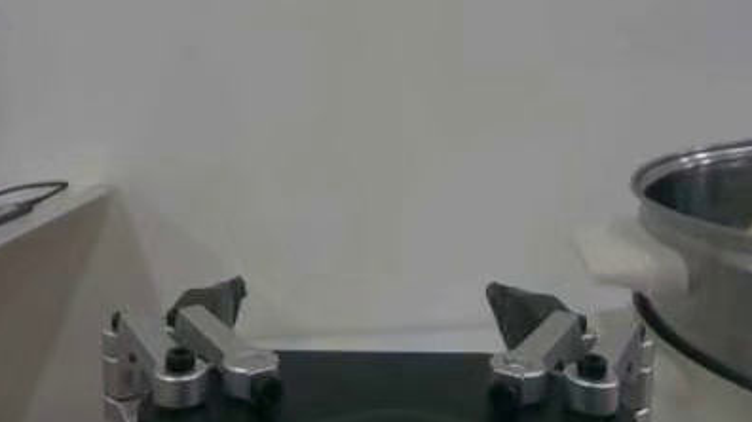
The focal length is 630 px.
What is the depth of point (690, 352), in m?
0.306
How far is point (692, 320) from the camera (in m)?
0.305
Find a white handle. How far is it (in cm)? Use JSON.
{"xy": [631, 261], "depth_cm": 32.0}
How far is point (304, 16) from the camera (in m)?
0.675
